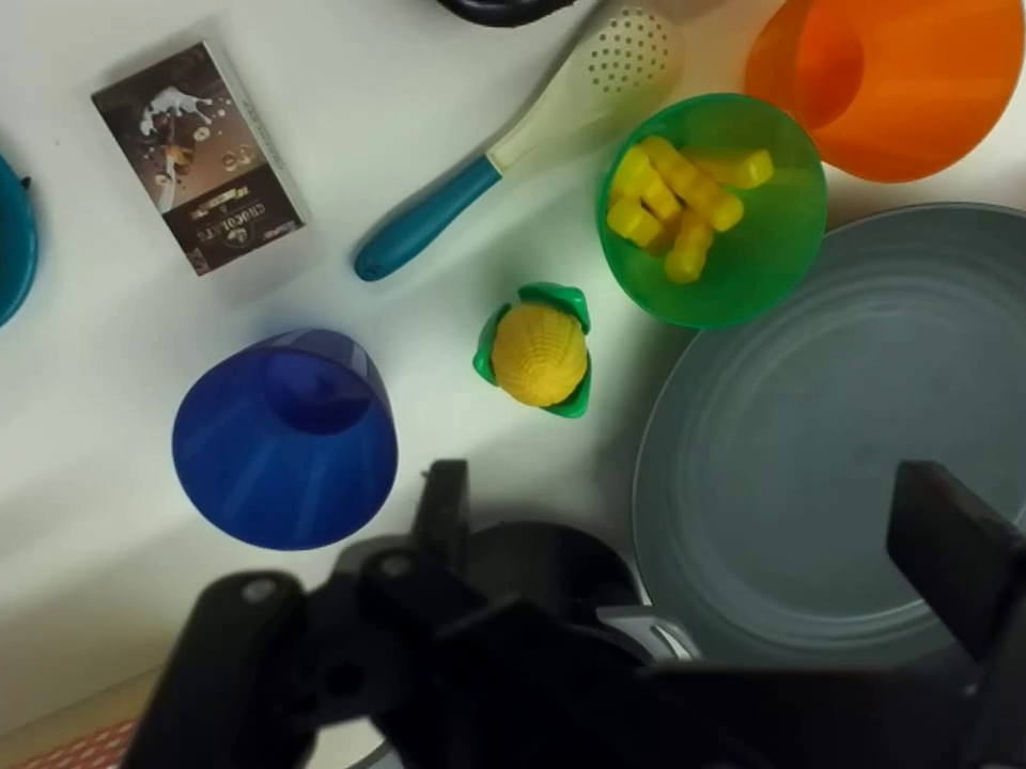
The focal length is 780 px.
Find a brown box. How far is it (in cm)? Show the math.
Position in the image: (176, 110)
Opposite edges: (145, 188), (260, 127)
Apparent size = sqrt((260 - 145)^2 + (188 - 127)^2) = 130 px
True size: about 5.0 cm
Depth = focal length * true size / apparent size = 780 * 5.0 / 130 = 30.0 cm
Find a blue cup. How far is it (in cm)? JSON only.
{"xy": [286, 439], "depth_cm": 34.6}
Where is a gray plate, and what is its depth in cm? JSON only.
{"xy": [961, 345], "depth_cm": 36.5}
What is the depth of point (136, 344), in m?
0.337
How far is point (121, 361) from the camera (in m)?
0.339
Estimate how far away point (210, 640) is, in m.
0.098
